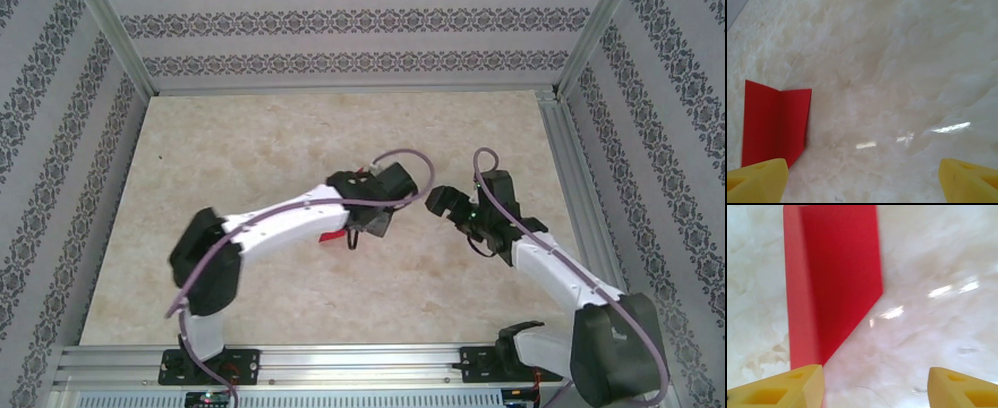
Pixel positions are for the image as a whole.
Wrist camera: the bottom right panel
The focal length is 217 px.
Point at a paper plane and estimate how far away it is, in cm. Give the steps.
Position in the image: (834, 273)
Edge pixels: (785, 266), (880, 261)
Apparent size = √((880 - 785)² + (266 - 261)²) = 95 px
True size ≈ 9.5 cm
Distance from the camera = focal length · true size / apparent size = 217 · 9.5 / 95 = 21.7 cm
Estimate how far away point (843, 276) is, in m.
0.204
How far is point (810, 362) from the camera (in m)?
0.209
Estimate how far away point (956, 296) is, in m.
0.187
